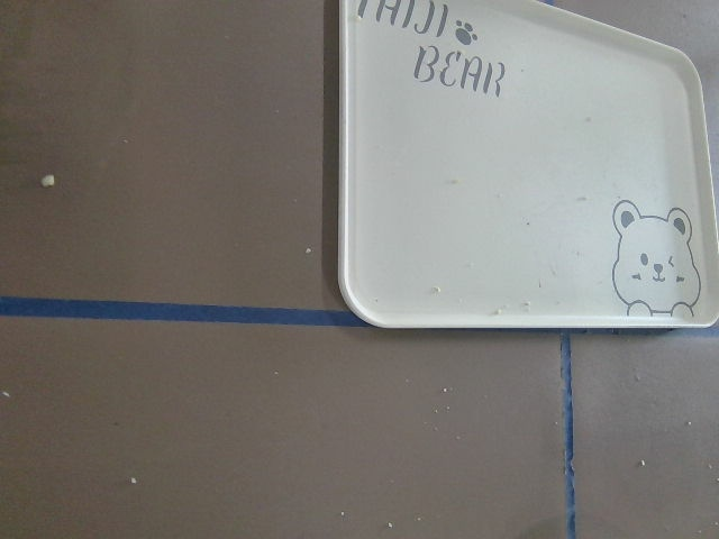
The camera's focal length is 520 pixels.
Quick one: the tray at (506, 191) nearer the lens than pixel (320, 248)? Write 1 for yes and 0 for no.
=> 0
What distance separates pixel (256, 266) from the camera? Answer in m.
=> 0.313
Would you say pixel (642, 179) or pixel (392, 325) is farther from the camera?
=> pixel (642, 179)
Could you estimate how far pixel (188, 496) is from the camera? Answer in m.
=> 0.282
Judge whether pixel (664, 63) lies more than 1 m away from the camera. Write 1 for yes and 0 for no.
=> 0
